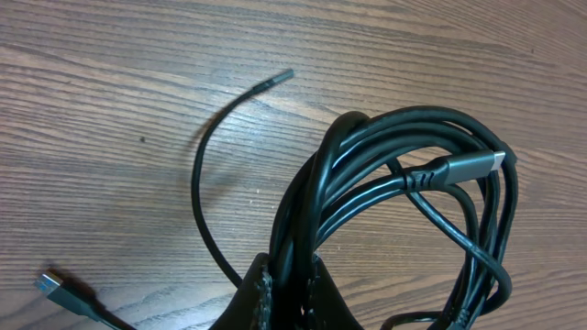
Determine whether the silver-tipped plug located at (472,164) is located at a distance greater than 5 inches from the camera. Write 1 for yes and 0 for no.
0

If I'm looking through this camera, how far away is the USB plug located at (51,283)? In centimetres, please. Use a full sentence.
In camera coordinates, the USB plug located at (51,283) has a depth of 20.2 centimetres.

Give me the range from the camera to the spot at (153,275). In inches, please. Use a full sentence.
The z-distance from the camera to the spot at (153,275) is 9.0 inches.

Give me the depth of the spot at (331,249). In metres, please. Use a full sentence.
Looking through the camera, the spot at (331,249) is about 0.283 metres away.

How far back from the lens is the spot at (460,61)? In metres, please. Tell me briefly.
The spot at (460,61) is at a depth of 0.343 metres.

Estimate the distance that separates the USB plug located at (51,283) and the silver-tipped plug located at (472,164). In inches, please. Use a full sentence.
Going straight from the USB plug located at (51,283) to the silver-tipped plug located at (472,164) covers 10.3 inches.

